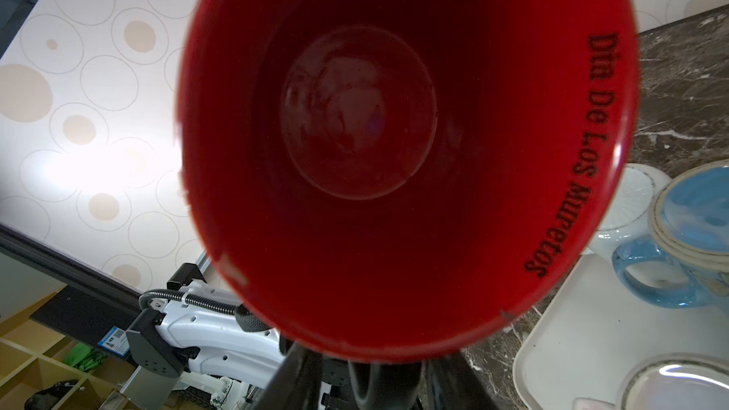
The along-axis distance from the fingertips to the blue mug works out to 8.7 cm.
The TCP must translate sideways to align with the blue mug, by 22.1 cm right.
